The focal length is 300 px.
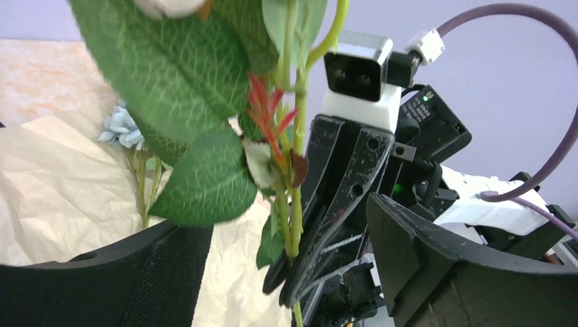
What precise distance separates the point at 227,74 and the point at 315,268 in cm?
14.3

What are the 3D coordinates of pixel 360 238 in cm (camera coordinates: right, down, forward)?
(4.8, 5.5, 21.5)

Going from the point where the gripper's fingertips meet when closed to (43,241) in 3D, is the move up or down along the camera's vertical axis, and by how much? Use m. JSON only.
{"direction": "down", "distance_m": 0.073}

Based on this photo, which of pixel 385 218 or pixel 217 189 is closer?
pixel 217 189

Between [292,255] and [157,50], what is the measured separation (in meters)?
0.134

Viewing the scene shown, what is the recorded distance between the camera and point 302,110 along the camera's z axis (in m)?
0.106

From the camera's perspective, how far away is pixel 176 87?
0.241 feet

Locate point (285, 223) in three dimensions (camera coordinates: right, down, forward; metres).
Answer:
(-0.004, 0.031, 0.153)

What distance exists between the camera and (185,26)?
70 mm

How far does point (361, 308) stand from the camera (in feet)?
1.747

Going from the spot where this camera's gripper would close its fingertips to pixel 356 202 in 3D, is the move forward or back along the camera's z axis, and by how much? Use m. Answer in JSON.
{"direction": "forward", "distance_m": 0.041}

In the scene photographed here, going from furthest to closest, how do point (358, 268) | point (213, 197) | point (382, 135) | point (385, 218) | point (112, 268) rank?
point (358, 268) → point (382, 135) → point (385, 218) → point (213, 197) → point (112, 268)

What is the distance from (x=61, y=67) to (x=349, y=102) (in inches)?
23.83

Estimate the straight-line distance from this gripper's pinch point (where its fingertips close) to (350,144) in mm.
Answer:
79

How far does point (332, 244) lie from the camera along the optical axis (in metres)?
0.193

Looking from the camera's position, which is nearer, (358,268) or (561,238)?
(561,238)

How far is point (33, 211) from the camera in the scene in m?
0.352

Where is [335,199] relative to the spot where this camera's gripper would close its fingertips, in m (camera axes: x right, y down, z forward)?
(0.026, 0.004, 0.040)

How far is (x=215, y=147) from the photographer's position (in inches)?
3.41

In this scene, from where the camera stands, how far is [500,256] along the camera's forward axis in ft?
0.246

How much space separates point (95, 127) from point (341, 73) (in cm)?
49.7

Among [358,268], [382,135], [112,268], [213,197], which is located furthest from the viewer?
[358,268]

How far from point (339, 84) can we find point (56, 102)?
0.533 m

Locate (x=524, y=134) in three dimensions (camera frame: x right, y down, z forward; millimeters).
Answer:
(524, -66, 661)

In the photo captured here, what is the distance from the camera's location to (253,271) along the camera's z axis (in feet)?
1.844

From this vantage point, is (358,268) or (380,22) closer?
(358,268)

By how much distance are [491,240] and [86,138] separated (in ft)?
2.210
